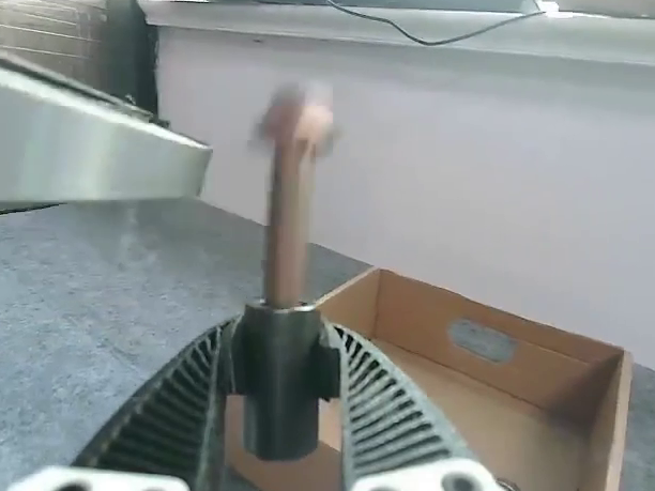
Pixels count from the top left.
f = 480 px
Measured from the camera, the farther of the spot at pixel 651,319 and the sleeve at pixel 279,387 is the spot at pixel 651,319.
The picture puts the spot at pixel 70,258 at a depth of 19.7 in.
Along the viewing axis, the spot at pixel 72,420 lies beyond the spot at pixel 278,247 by 7.5 in.
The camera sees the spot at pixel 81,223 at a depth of 23.3 in.
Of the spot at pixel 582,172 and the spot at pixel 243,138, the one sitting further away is the spot at pixel 243,138.
